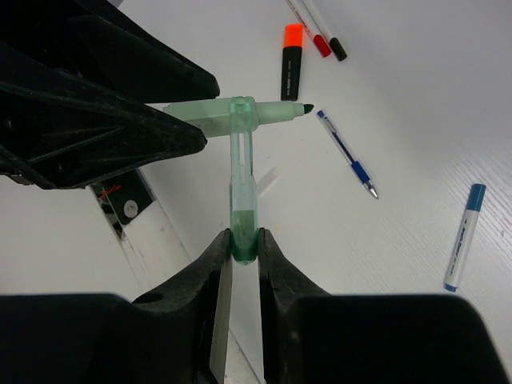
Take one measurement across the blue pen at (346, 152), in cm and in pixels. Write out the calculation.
True size: about 13.6 cm
Edges: (319, 111), (378, 198)
Size in the image = sqrt((378 - 319)^2 + (198 - 111)^2) = 105 px
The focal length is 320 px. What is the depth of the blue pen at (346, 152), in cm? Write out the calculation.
Distance = focal length * true size / size in the image = 320 * 13.6 / 105 = 41.4 cm
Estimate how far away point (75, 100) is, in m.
0.126
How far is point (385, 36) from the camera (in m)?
0.396
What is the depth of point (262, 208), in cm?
44.4
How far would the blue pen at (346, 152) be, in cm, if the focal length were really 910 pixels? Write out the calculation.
Distance = focal length * true size / size in the image = 910 * 13.6 / 105 = 117.9 cm
